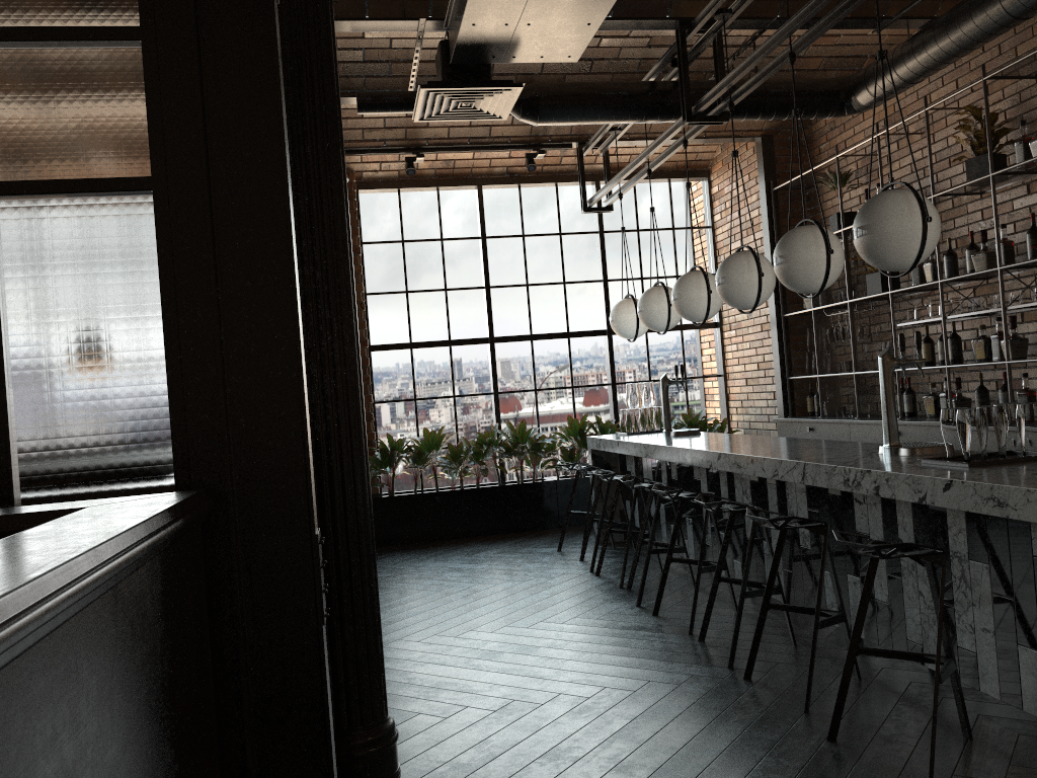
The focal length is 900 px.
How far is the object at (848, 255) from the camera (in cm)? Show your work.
Edges: (846, 238), (852, 269)
Physical size ≈ 24.7 cm
Apparent size = √((852 − 846)² + (269 − 238)²) = 32 px
Distance = focal length × physical size ÷ apparent size = 900 × 24.7 ÷ 32 = 694.7 cm
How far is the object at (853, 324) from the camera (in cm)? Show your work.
Edges: (850, 309), (854, 340)
Physical size ≈ 25.2 cm
Apparent size = √((854 − 850)² + (340 − 309)²) = 31 px
Distance = focal length × physical size ÷ apparent size = 900 × 25.2 ÷ 31 = 731.6 cm
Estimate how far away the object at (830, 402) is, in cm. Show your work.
Edges: (830, 387), (832, 417)
Physical size ≈ 26.6 cm
Apparent size = √((832 − 830)² + (417 − 387)²) = 30 px
Distance = focal length × physical size ÷ apparent size = 900 × 26.6 ÷ 30 = 798.0 cm
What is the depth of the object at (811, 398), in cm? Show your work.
Edges: (811, 385), (811, 416)
Physical size ≈ 28.4 cm
Apparent size = 416 − 385 = 31 px
Distance = focal length × physical size ÷ apparent size = 900 × 28.4 ÷ 31 = 824.5 cm
